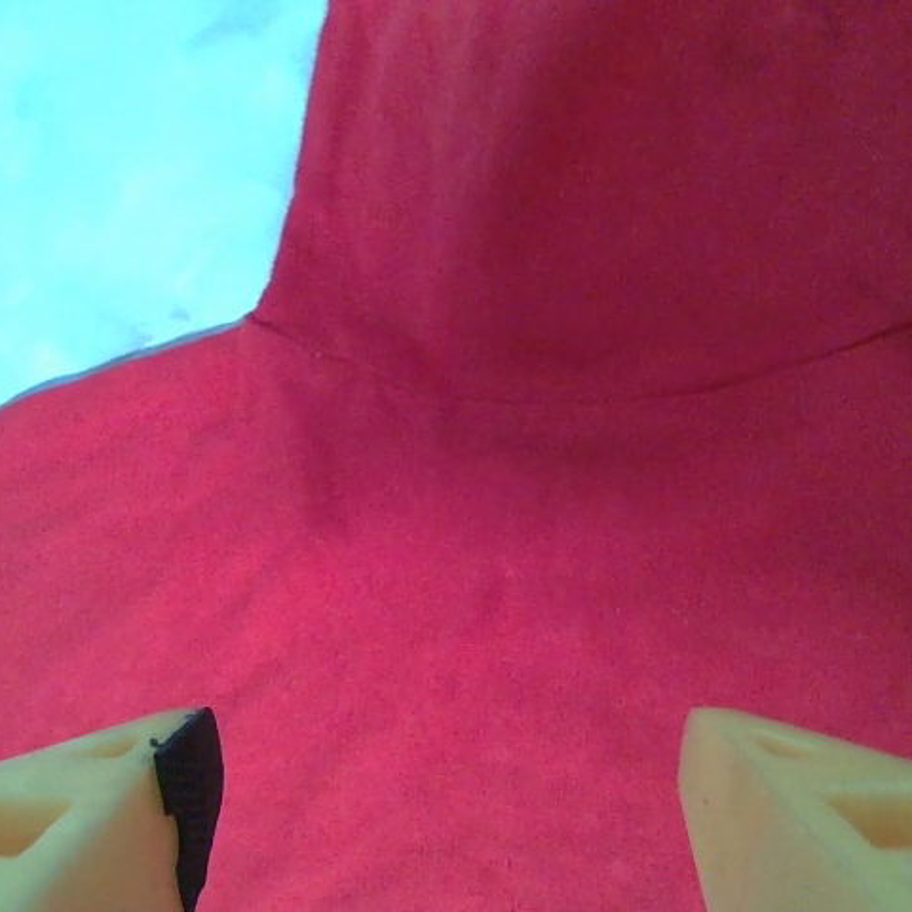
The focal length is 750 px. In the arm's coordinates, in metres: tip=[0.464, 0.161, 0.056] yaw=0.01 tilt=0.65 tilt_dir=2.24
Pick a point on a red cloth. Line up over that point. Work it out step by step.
Red cloth: pixel (627, 407)
Spot straight below the gripper: (552, 671)
Gap right in the image ≈ 0.014 m
Gap up in the image ≈ 0.046 m
Image right, in the arm's axes = (cos(yaw), sin(yaw)) = (cos(0.01), sin(0.01)) = (1.000, 0.010)
Image up, in the arm's axes = (-sin(yaw), cos(yaw)) = (-0.010, 1.000)
Move = gap right × image right + gap up × image up = 0.014 × (1.000, 0.010) + 0.046 × (-0.010, 1.000) = (0.014, 0.046) m
Goal = tip + move = (0.464, 0.161) + (0.014, 0.046) = (0.478, 0.207) m
Length of the move = √(0.014² + 0.046²) = 0.048 m
Already lined up (within 0.02 m)? 0.048 ≥ 0.02, so no
